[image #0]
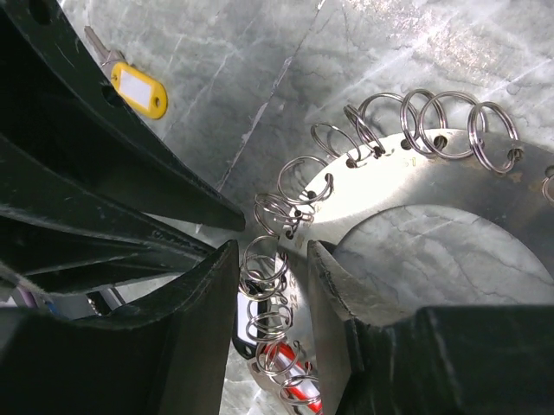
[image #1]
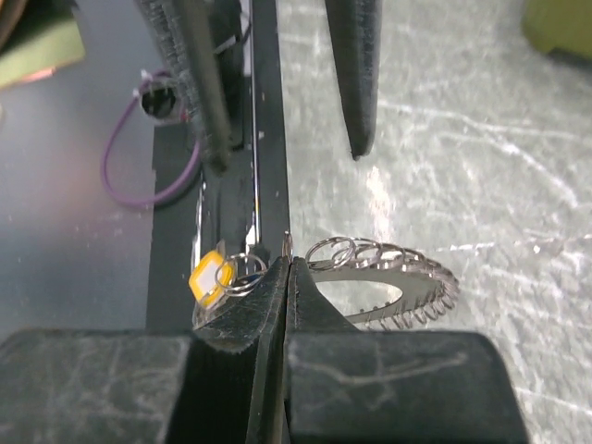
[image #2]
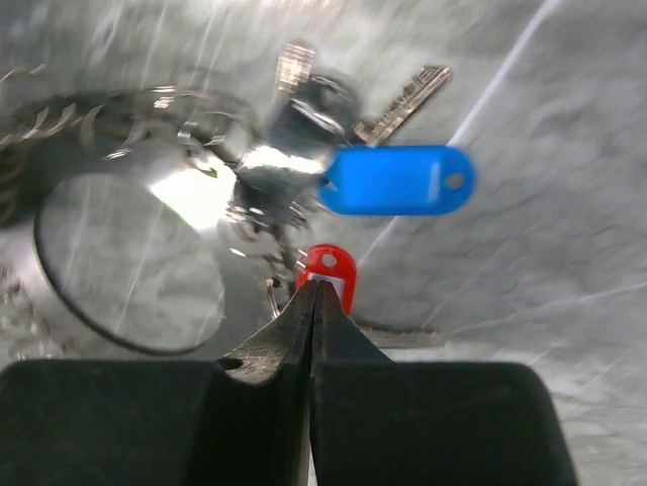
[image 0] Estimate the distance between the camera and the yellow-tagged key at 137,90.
around 0.200 metres
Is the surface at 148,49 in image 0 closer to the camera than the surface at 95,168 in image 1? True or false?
true
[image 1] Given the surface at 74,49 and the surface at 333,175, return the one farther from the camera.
the surface at 74,49
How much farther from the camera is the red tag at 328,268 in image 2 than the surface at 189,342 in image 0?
0.069 metres
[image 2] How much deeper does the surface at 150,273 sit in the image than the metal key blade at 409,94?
around 0.049 metres
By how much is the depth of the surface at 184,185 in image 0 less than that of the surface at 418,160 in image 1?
0.276 metres
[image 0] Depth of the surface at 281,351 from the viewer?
around 0.176 metres
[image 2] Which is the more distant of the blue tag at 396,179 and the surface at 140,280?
the surface at 140,280
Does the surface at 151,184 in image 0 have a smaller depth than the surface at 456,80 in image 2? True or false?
false
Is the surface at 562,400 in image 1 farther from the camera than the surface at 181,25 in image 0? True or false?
true
